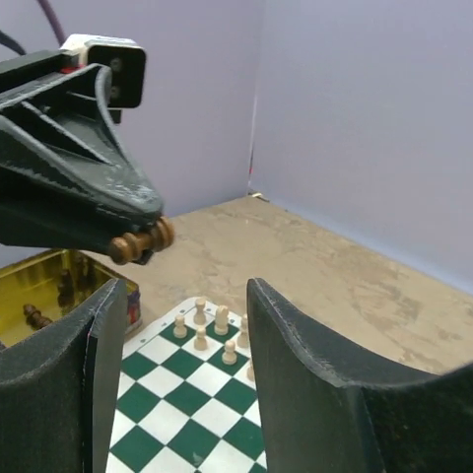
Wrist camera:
What's the depth to the board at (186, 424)? Give it in centimetres. No need to be exact. Write numbers in words. Forty-one centimetres.
